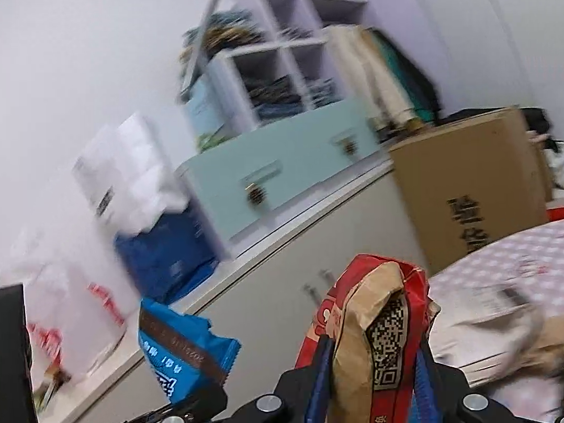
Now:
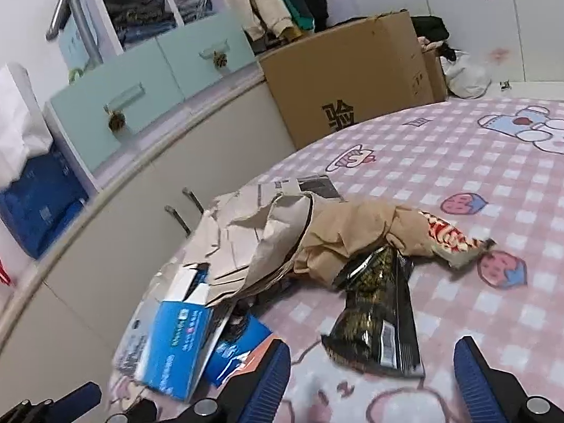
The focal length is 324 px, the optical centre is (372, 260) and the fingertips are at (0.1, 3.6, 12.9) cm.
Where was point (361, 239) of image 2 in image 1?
out of view
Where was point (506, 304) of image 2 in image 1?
out of view
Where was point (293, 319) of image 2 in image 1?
[520, 398]
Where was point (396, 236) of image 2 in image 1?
out of view
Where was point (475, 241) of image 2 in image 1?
out of view
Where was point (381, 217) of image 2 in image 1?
out of view
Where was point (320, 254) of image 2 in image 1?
[547, 352]
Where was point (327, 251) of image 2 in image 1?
[552, 350]
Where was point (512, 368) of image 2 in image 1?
out of view
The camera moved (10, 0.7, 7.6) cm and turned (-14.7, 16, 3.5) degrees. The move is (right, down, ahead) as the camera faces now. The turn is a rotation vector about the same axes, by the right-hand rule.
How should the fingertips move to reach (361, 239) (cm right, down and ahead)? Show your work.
Same point in image 1: out of view, so can't triangulate
Depth by eye: about 17.3 cm
Right of the camera = (x - centre x) * depth / focal length = (361 - 372) * 17.3 / 324 = -0.6 cm
Down from the camera = (y - centre y) * depth / focal length = (239 - 260) * 17.3 / 324 = -1.1 cm
Offset = (right, down, depth) - fingertips = (-0.6, -1.1, 17.3) - (0.1, 3.6, 12.9) = (-0.7, -4.7, 4.4) cm
Between the fingers? no
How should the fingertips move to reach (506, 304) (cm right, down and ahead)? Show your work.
Same point in image 1: out of view, so can't triangulate
Depth by eye: about 15.1 cm
Right of the camera: about 6.7 cm
Down from the camera: about 2.2 cm
Offset = (right, down, depth) - fingertips = (6.7, 2.2, 15.1) - (0.1, 3.6, 12.9) = (6.6, -1.4, 2.2) cm
Between the fingers? no
